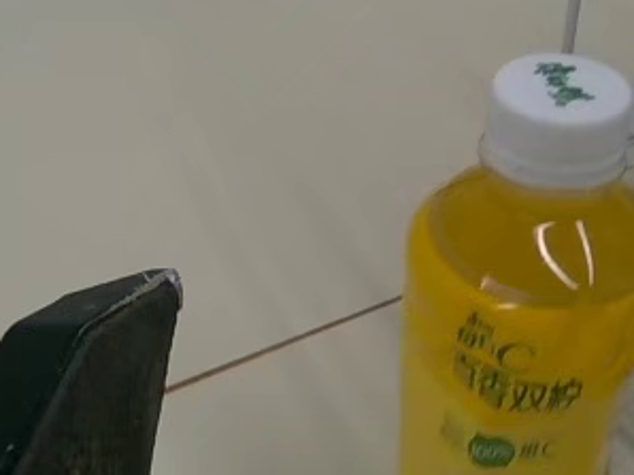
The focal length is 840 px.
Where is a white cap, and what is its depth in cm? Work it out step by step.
Location: (558, 120)
Endpoints: (491, 114), (628, 129)
Size in pixels = sqrt((628 - 491)**2 + (129 - 114)**2) = 138 px
True size ~ 2.8 cm
Distance from the camera = focal length * true size / size in pixels = 840 * 2.8 / 138 = 17.0 cm
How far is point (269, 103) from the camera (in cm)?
42.5
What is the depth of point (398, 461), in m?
0.252
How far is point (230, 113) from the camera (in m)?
0.417
